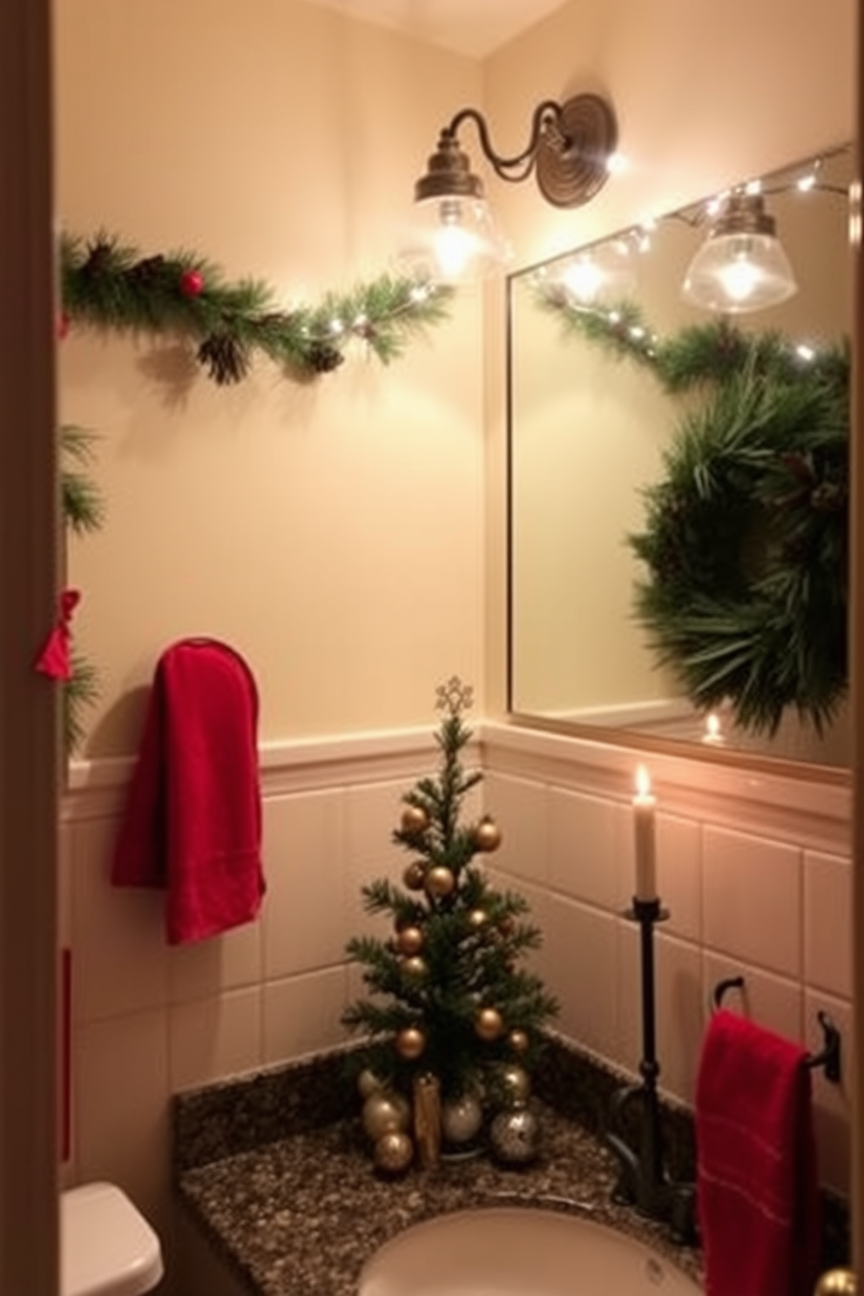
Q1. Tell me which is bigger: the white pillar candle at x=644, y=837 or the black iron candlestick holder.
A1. black iron candlestick holder

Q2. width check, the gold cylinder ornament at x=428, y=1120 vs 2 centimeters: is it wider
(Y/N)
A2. Y.

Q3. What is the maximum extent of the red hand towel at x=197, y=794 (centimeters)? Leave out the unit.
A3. 39

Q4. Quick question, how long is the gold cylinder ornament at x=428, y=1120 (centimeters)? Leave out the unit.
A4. 13

